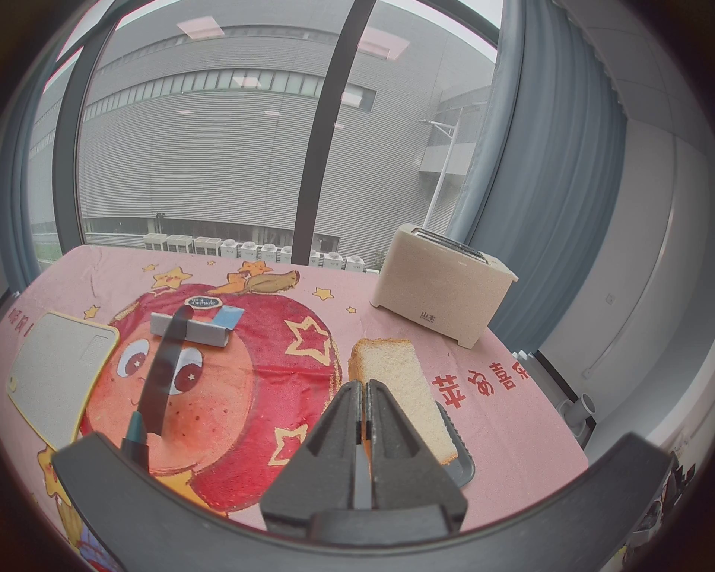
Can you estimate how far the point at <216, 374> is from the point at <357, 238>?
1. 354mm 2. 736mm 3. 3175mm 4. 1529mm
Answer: 2
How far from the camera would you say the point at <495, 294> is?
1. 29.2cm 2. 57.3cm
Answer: 1
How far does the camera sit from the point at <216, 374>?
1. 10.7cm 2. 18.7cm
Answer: 2
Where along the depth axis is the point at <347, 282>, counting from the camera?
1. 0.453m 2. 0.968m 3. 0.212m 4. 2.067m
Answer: 1
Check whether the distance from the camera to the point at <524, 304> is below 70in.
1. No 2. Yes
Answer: 2
